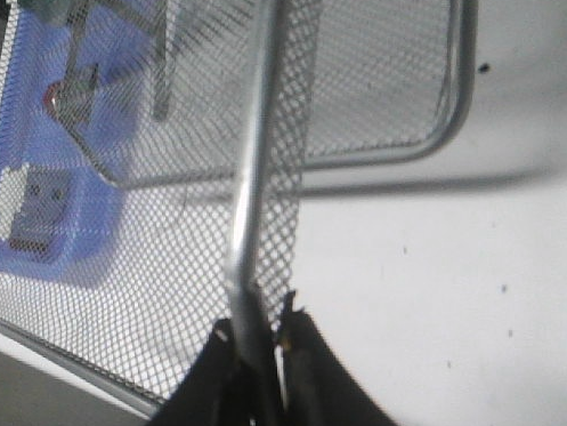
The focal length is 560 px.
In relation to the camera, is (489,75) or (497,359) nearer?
(497,359)

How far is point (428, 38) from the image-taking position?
228 millimetres

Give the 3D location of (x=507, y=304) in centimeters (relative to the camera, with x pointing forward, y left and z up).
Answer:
(18.9, -7.3, -3.0)

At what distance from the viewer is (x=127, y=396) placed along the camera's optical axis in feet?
0.81

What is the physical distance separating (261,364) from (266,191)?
2.9 cm

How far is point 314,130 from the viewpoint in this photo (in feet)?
0.88

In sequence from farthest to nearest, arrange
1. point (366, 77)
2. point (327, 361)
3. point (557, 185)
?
point (366, 77) > point (557, 185) > point (327, 361)

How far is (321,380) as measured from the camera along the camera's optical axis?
0.283 feet

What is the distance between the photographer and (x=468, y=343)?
0.640 ft

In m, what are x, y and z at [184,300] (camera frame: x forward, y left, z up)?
(0.300, 0.053, -0.047)

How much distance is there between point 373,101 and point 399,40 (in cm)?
2.7

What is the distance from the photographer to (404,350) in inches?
8.33

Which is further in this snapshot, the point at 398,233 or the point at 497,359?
the point at 398,233

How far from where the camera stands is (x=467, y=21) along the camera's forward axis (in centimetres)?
15.0

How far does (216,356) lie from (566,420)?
126 millimetres

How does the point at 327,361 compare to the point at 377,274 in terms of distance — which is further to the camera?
the point at 377,274

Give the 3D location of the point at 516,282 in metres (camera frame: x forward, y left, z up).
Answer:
(0.188, -0.075, -0.023)

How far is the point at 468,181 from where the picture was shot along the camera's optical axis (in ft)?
0.68

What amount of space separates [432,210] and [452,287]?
0.03m

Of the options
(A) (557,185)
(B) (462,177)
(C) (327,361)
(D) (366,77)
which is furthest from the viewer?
(D) (366,77)

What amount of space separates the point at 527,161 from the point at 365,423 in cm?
14.4

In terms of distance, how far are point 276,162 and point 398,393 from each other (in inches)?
5.49

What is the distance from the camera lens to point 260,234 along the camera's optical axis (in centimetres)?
9.6
